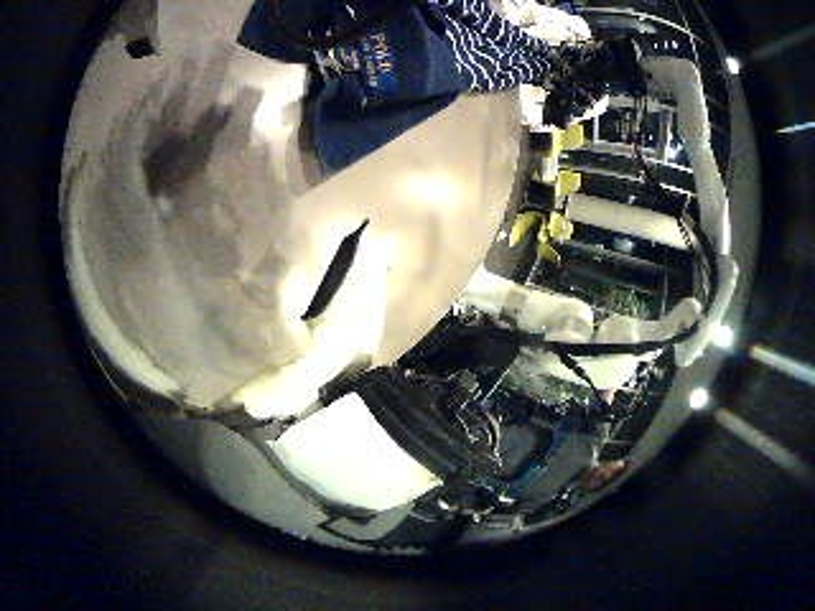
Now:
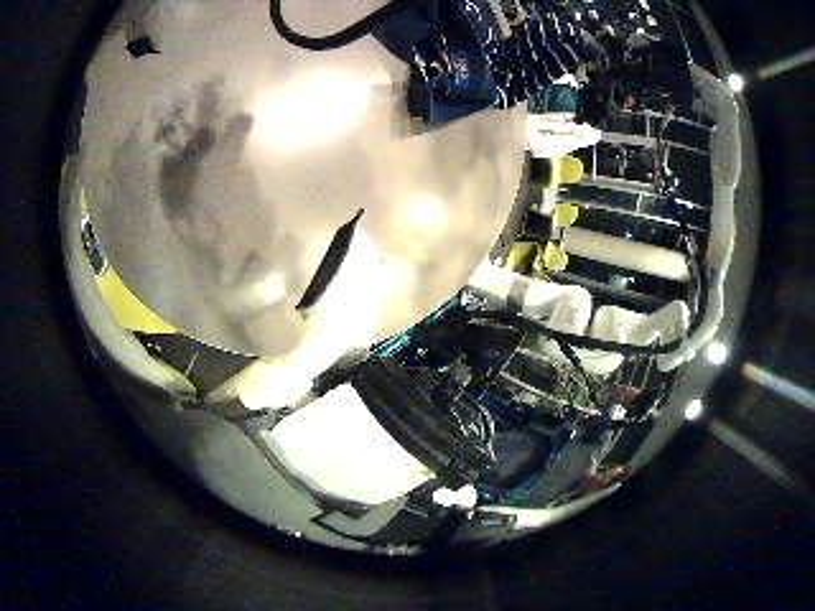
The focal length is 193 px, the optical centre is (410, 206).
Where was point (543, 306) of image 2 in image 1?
[540, 319]
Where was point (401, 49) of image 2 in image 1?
[283, 49]
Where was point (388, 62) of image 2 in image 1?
[265, 77]
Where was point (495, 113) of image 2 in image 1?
[474, 97]
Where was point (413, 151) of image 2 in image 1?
[334, 200]
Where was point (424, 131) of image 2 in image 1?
[347, 164]
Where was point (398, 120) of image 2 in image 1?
[297, 165]
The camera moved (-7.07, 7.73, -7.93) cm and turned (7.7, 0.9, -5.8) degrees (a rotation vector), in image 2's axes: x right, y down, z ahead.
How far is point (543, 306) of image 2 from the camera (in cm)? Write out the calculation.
Match in image 1: (540, 319)
Lens distortion: too large to triangulate
Estimated depth: about 35.3 cm
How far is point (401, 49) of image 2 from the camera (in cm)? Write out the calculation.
Match in image 1: (283, 49)
Lens distortion: too large to triangulate
Estimated depth: about 18.8 cm
